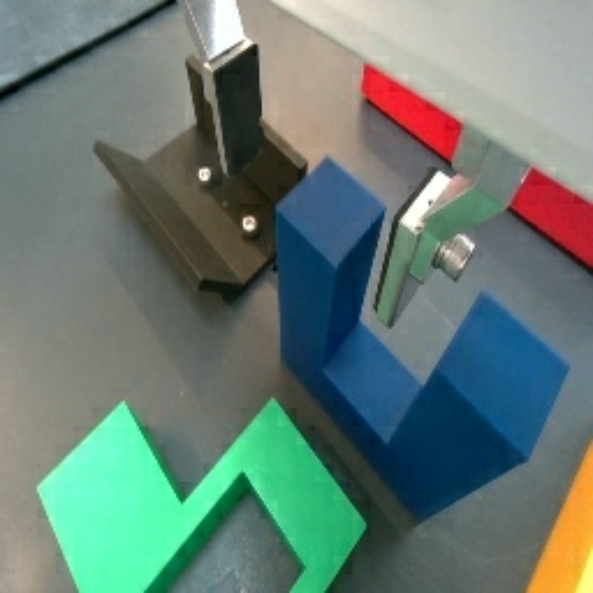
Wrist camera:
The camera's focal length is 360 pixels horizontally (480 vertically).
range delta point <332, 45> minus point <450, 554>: 17.7 cm
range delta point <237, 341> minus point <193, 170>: -5.1 cm
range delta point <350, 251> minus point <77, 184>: -15.0 cm
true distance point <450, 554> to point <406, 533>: 2.2 cm
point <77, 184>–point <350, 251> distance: 24.6 cm
